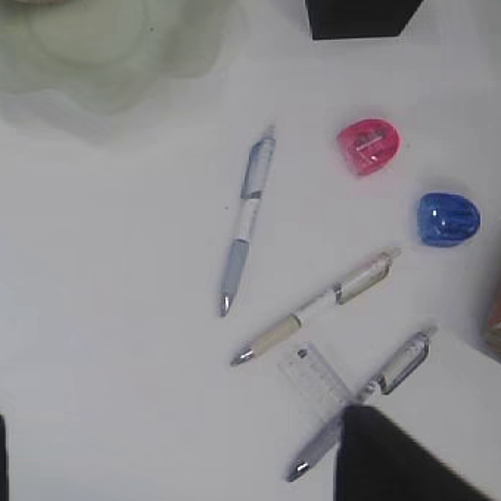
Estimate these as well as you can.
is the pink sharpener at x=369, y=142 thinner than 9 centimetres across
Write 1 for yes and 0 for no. 1
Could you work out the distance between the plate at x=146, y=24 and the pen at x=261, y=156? 13.6 centimetres
